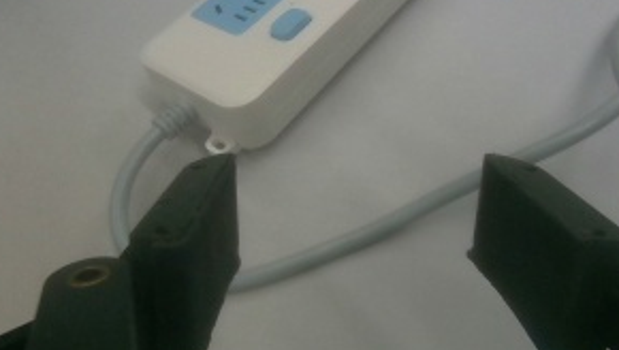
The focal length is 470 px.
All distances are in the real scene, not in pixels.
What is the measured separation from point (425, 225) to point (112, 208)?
0.414 ft

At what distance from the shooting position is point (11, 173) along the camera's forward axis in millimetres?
213

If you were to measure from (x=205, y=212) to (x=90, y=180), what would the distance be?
15.1 centimetres

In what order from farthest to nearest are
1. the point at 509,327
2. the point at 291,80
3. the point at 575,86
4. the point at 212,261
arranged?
the point at 575,86 → the point at 291,80 → the point at 509,327 → the point at 212,261

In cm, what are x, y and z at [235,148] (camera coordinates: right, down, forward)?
(-3.1, -1.2, 19.9)

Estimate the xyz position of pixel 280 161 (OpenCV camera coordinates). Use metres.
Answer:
(-0.013, -0.006, 0.208)

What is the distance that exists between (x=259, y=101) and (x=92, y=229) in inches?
3.55

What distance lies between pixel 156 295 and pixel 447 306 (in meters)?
0.129

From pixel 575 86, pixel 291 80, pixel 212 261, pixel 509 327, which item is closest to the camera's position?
pixel 212 261

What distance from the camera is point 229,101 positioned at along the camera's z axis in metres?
0.179

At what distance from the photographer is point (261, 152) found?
8.29 inches

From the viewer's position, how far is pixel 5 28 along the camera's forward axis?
259 mm

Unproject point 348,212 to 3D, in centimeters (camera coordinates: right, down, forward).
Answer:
(1.7, 1.5, 19.4)

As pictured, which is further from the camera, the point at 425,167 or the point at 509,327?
the point at 425,167

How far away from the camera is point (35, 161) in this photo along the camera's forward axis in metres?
0.216

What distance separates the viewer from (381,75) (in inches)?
9.00

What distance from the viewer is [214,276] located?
85 millimetres

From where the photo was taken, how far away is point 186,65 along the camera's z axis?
195 millimetres

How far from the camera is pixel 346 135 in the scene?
0.213m

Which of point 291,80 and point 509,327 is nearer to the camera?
point 509,327

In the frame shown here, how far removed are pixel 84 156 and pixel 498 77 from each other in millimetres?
201

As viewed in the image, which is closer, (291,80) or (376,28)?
(291,80)

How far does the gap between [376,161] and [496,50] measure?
9.3 cm
